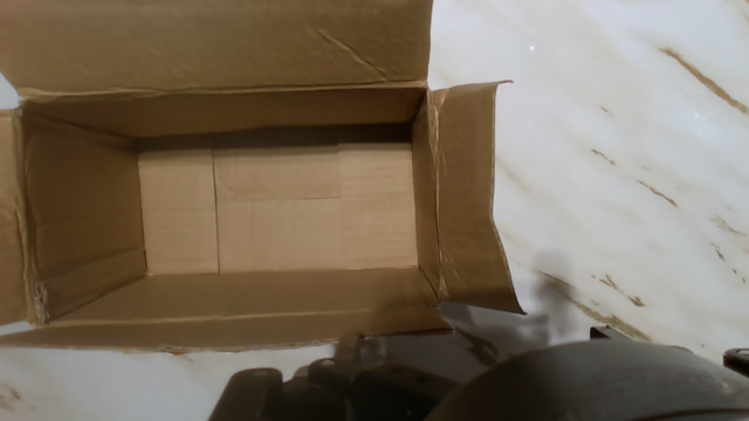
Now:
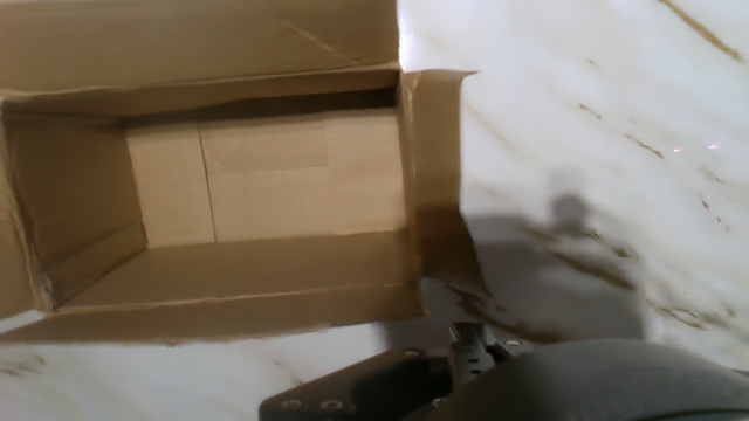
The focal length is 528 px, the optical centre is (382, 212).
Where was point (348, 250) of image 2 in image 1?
[358, 282]
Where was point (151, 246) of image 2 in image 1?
[151, 273]
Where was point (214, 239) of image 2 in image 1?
[218, 269]
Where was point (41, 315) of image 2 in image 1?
[32, 326]
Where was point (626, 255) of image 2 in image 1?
[643, 304]
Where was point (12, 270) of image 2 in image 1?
[9, 275]
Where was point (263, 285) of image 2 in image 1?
[273, 307]
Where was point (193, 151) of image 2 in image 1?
[205, 177]
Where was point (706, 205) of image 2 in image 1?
[721, 255]
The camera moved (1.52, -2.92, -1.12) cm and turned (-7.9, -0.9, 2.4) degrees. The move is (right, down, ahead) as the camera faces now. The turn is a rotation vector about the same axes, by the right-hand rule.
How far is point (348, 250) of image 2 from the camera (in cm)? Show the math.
Same point in image 1: (358, 282)
Lens distortion: small
Corrected for the turn = (358, 282) rotated by (7.9, 0.9, -2.4) degrees = (368, 210)
Disparity in y = 210 - 250 = -40 px
Pixels from centre = 210 - 212 = -2 px
Depth = (focal length * move down - pixels from centre * move ahead) / disparity = (528 * (-2.92) - (-2) * (-1.12)) / (-40) = (-1541.76 - 2.24) / (-40) = -1544 / (-40) = 38.6 cm
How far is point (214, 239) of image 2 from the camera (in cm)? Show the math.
Same point in image 1: (218, 269)
Lens distortion: small
Corrected for the turn = (218, 269) rotated by (7.9, 0.9, -2.4) degrees = (229, 202)
Disparity in y = 202 - 239 = -37 px
Pixels from centre = 202 - 212 = -10 px
Depth = (focal length * move down - pixels from centre * move ahead) / disparity = (528 * (-2.92) - (-10) * (-1.12)) / (-37) = (-1541.76 - 11.2) / (-37) = -1552.96 / (-37) = 42.0 cm
